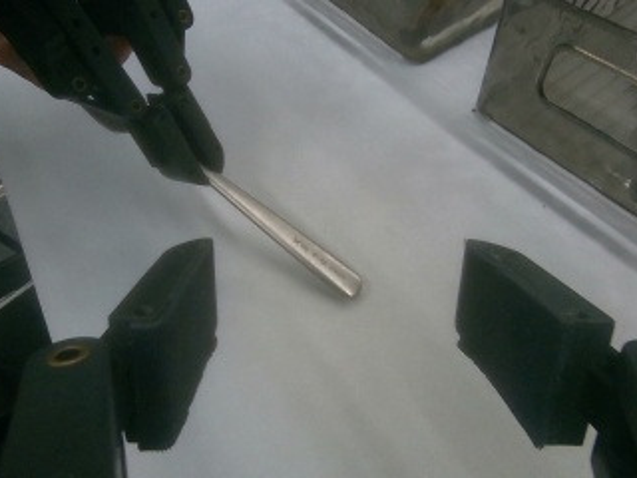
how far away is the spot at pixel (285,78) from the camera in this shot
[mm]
It's roughly 289 millimeters from the lens.
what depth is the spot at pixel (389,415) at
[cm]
About 17.7 centimeters from the camera.
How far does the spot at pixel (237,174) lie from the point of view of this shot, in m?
Roughly 0.250 meters.
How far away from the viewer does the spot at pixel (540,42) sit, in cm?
Somewhere near 19.6 centimeters.
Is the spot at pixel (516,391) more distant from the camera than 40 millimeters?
Yes.
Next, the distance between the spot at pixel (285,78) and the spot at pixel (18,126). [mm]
I get 188 millimeters.
